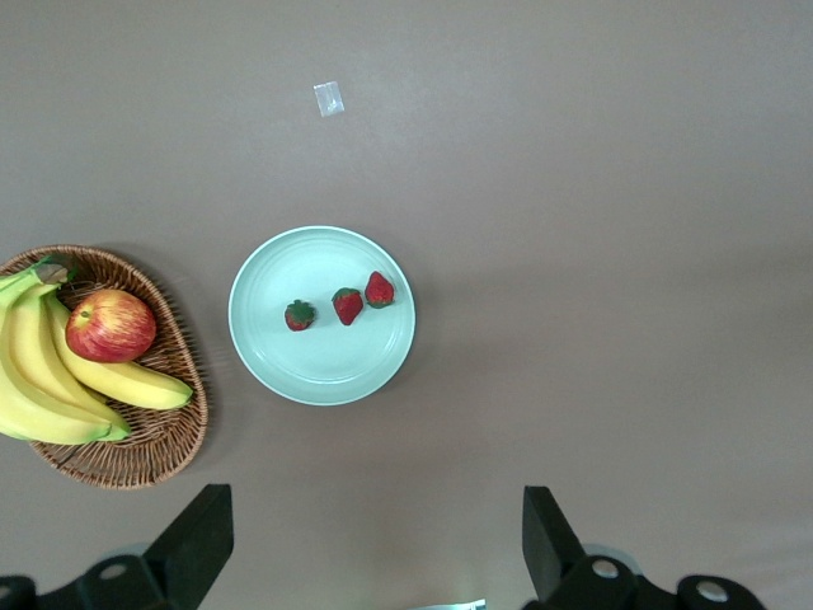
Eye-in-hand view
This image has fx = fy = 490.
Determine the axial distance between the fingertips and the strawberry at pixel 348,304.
roughly 35.0cm
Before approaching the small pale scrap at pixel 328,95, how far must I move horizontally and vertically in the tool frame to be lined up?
left: 7.3cm, up: 24.8cm
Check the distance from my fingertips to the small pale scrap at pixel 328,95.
roughly 43.7cm
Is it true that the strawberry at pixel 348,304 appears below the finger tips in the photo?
no
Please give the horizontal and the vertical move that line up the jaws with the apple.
left: 27.5cm, up: 2.0cm
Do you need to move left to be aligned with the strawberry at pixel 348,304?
yes
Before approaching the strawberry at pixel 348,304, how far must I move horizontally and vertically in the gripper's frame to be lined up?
left: 5.4cm, up: 3.8cm
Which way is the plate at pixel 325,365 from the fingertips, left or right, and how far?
left: 8.6cm
